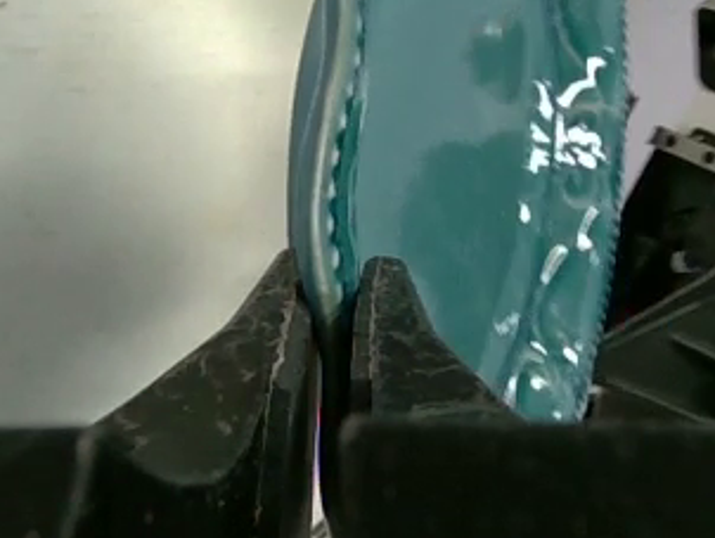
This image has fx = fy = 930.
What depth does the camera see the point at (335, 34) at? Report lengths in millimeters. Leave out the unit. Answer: 131
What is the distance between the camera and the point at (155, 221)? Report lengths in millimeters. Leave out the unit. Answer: 328
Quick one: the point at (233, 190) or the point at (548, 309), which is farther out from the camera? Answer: point at (233, 190)
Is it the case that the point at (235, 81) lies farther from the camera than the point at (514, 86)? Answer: yep
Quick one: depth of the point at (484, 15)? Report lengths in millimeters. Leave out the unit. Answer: 207
